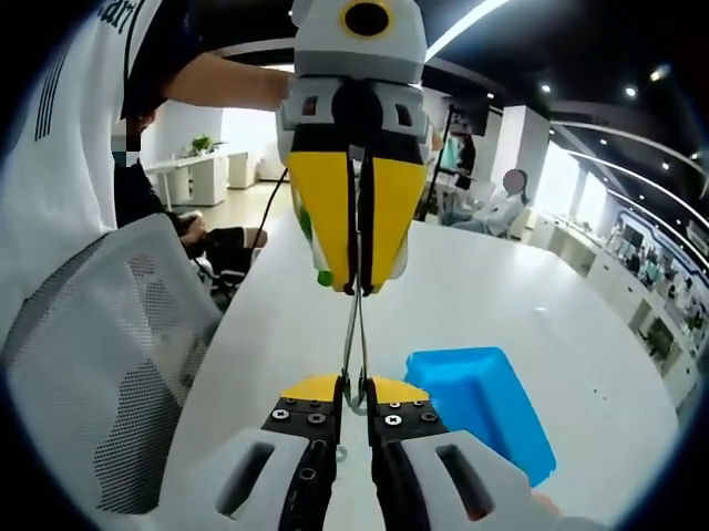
Query: what is distance of point [502, 229] to the camera
Reply in plain English.
Result: The depth is 182.9 cm.
Query: What's the distance to point [449, 368] from the camera position? Reply in plain English.
Result: Approximately 22.2 cm.
Query: depth from camera for point [279, 261]
Reply in plain English.
Result: 41.3 cm or so.
Query: Find the distance between point [365, 420] and point [532, 148]. Reply in plain English.
Result: They're about 458.1 cm apart.
Query: Depth to point [365, 420], please. Reply in plain English.
Result: About 19.1 cm.
Query: Which has the lower depth value, point [532, 148] or point [398, 79]? Reply in plain English.
Result: The nearer one is point [398, 79].
